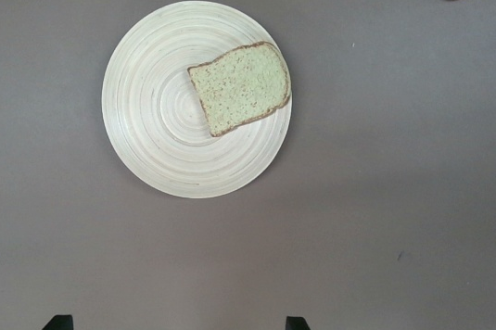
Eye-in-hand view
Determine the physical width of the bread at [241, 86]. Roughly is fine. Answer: 140 millimetres
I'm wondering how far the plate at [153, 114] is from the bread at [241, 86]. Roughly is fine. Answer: 152 millimetres
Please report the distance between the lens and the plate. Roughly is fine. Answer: 599 millimetres
